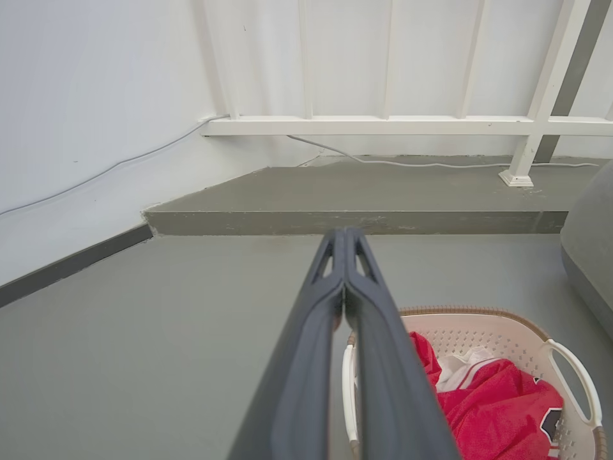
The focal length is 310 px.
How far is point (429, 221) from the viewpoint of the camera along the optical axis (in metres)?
0.763

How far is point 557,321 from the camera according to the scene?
1.822 ft

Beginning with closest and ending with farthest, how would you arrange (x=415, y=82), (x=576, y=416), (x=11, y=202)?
(x=576, y=416) → (x=11, y=202) → (x=415, y=82)

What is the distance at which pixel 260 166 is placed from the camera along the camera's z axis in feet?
3.205

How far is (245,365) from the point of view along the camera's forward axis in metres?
0.554

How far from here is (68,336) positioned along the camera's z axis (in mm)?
626

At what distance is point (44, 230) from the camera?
69.3 cm

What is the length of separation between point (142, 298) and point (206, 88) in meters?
0.502

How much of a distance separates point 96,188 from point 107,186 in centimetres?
2.1

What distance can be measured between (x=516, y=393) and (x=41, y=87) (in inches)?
36.85

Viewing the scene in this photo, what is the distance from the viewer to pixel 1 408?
520mm

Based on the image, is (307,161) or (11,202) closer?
(11,202)

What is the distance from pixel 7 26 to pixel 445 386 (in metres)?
0.906

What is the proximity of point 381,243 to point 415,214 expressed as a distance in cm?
11.2

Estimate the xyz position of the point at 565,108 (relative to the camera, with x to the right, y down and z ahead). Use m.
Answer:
(0.795, -0.372, 0.859)

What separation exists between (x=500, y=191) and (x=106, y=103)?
37.97 inches

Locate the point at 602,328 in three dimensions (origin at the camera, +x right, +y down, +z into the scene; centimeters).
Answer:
(55.7, 18.8, 52.8)

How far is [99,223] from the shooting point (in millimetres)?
760

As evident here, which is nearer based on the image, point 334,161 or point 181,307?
point 181,307

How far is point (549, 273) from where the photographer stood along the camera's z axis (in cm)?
65.0

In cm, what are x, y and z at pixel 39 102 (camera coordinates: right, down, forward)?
(-49.2, -23.5, 58.1)

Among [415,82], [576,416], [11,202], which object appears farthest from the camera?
[415,82]

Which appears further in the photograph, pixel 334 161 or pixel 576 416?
pixel 334 161
